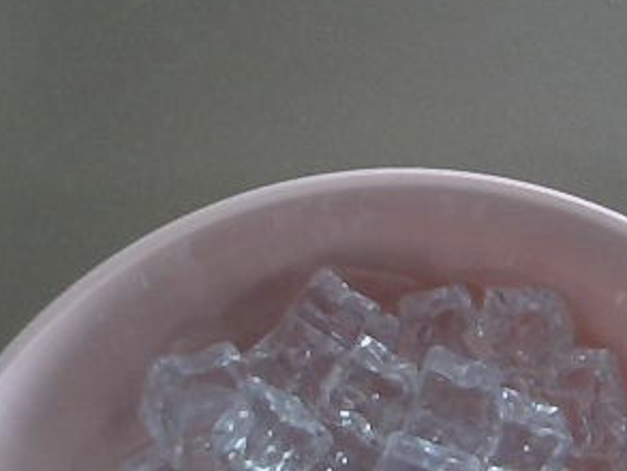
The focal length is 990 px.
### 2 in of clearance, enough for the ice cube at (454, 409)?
Yes

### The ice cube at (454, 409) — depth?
That's 0.239 m.

